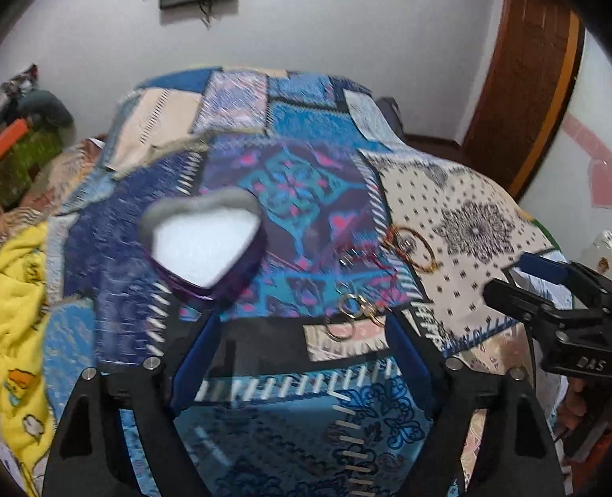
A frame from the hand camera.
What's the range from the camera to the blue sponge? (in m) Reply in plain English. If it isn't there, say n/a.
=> n/a
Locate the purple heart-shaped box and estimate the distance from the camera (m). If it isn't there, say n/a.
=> x=207, y=247, 0.166 m
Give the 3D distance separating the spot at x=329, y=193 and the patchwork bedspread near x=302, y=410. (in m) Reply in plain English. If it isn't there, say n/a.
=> Close to 0.195 m.
